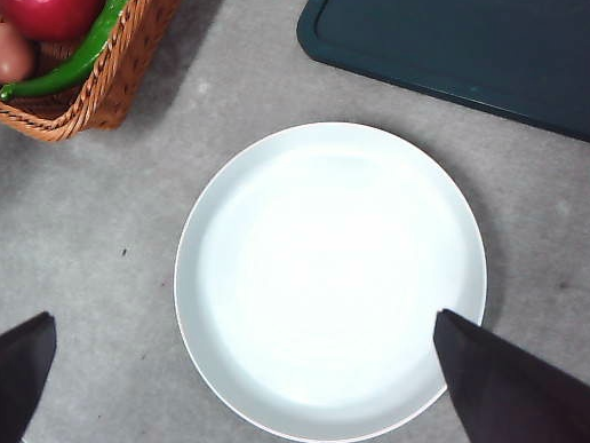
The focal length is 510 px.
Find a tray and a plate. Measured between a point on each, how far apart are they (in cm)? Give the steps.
Tray: at (465, 22), depth ≈ 31.7 cm
Plate: at (328, 279), depth ≈ 31.1 cm
Difference across the image ≈ 17.8 cm
Depth difference = 31.7 - 31.1 = 0.6 cm
Total distance = sqrt(difference across the image^2 + depth difference^2) = sqrt(17.8^2 + 0.6^2) = 17.8 cm
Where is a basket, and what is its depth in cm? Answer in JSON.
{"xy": [116, 78], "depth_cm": 37.8}
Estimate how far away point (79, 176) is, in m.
0.418
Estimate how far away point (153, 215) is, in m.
0.379
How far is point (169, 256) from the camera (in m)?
0.365
